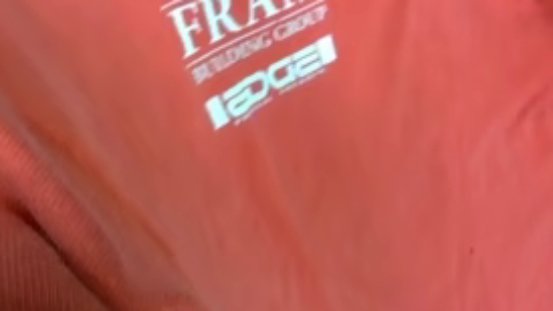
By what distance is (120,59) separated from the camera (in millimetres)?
292

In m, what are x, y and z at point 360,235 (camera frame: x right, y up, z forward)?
(0.045, -0.044, 0.396)

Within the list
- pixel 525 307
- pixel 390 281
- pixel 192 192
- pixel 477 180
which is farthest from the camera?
pixel 525 307

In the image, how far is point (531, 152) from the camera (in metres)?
0.485

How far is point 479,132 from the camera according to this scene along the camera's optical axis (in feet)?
1.475

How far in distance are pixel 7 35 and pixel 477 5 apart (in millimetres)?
294

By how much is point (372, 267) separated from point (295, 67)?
0.423 ft

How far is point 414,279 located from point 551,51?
0.185m

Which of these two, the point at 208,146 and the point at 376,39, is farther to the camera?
the point at 376,39

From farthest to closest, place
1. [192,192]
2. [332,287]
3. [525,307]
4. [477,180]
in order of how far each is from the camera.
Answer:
[525,307], [477,180], [332,287], [192,192]

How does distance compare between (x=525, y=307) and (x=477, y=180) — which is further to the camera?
(x=525, y=307)

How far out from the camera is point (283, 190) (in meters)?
0.357

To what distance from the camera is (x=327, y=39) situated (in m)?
0.365

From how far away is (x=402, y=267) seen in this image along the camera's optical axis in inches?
16.57

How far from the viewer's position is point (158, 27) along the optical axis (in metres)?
0.302

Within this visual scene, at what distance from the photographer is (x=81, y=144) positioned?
27.9 centimetres

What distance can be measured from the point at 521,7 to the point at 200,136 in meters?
0.250

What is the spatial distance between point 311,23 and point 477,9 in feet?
0.426

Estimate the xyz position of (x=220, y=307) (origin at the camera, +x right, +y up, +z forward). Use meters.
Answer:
(-0.029, -0.075, 0.333)

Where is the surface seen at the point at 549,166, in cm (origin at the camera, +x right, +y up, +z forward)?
(18.2, -0.6, 50.0)

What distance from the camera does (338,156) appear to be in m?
0.381

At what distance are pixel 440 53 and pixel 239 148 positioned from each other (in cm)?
15.3
